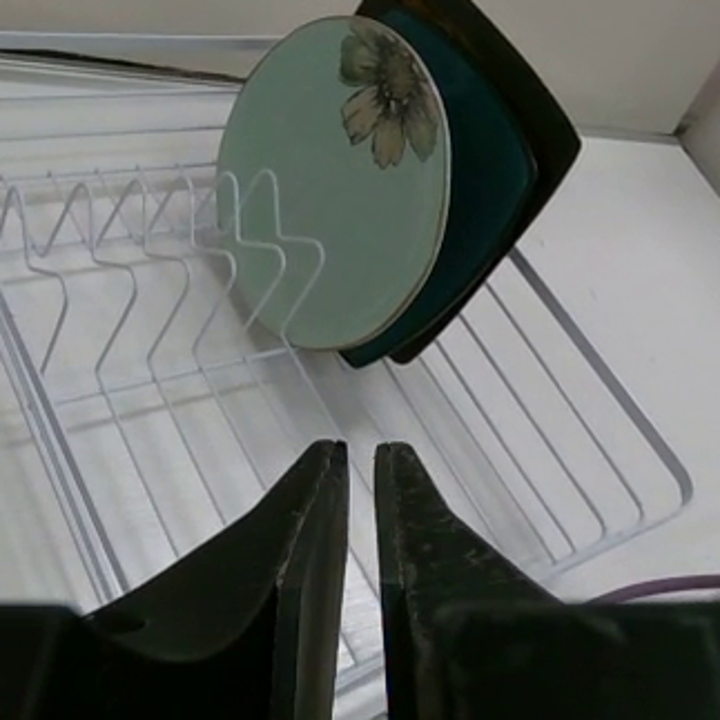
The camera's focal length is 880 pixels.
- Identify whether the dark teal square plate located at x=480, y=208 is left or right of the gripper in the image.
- right
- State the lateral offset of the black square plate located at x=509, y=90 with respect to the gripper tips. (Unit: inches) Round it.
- 3 in to the right
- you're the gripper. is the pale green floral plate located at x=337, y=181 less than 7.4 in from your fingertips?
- no
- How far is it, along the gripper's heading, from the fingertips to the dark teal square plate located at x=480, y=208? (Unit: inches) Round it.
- about 11 in
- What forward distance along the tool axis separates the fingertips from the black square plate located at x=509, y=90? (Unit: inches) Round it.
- about 13 in
